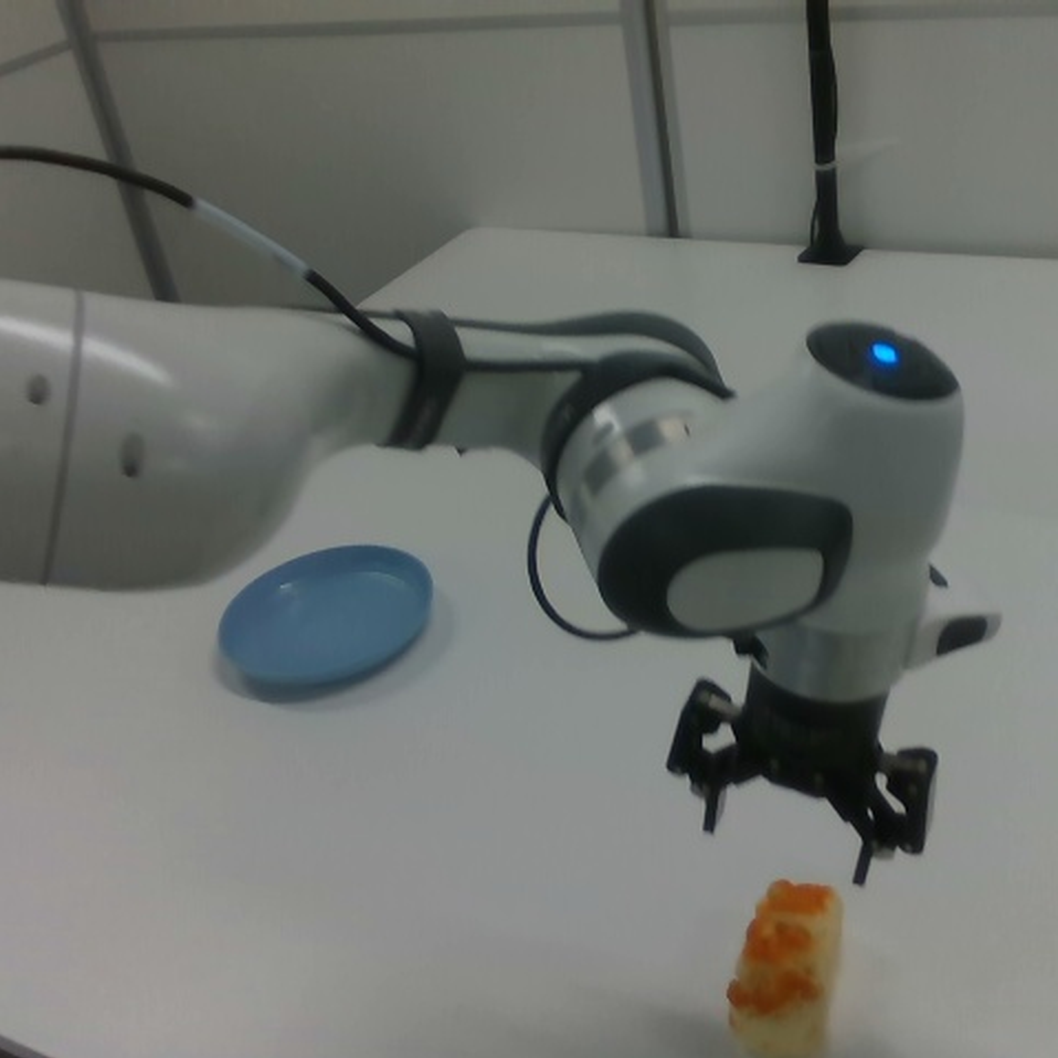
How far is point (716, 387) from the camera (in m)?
0.625
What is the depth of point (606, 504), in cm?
57.0
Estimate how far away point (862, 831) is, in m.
0.749
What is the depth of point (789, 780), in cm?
74.9
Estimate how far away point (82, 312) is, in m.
0.465
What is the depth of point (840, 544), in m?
0.583
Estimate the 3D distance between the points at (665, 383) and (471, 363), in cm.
8.9
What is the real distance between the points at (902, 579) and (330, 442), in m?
0.267
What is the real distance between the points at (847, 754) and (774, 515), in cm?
19.1
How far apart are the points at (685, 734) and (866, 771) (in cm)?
10.4
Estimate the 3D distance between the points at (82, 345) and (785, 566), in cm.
28.7
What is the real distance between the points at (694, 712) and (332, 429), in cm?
27.5
